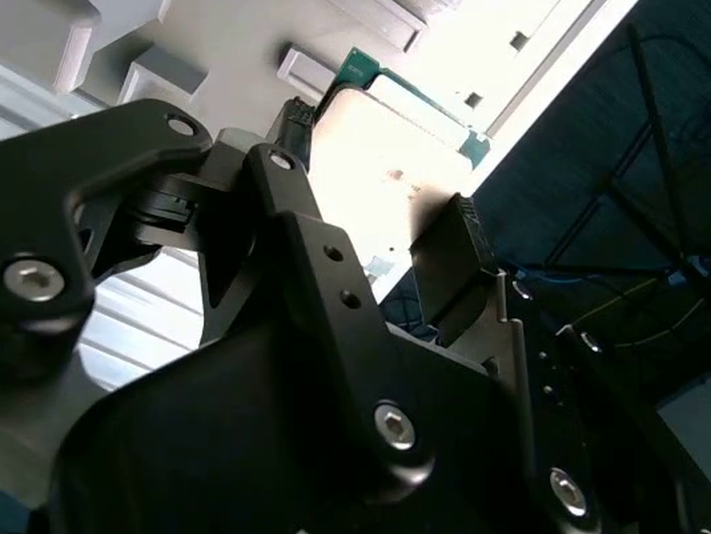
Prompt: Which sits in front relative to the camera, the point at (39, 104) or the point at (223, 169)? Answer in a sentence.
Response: The point at (39, 104) and the point at (223, 169) differ in depth, and the closer of them is the point at (223, 169).

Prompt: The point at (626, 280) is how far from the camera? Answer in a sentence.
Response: The estimated depth of the point at (626, 280) from the camera is 55.1 inches.

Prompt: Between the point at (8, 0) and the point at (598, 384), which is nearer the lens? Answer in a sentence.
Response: Looking at the point at (598, 384) and the point at (8, 0), what sits nearer the lens is the point at (598, 384).

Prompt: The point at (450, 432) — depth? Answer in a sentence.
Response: The camera sees the point at (450, 432) at a depth of 3.3 inches.

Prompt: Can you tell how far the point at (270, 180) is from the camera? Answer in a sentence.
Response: Along the camera's viewing axis, the point at (270, 180) is 4.0 inches out.

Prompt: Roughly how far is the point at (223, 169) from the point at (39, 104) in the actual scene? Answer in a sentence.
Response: distance from the point at (223, 169) to the point at (39, 104) is roughly 10.7 inches

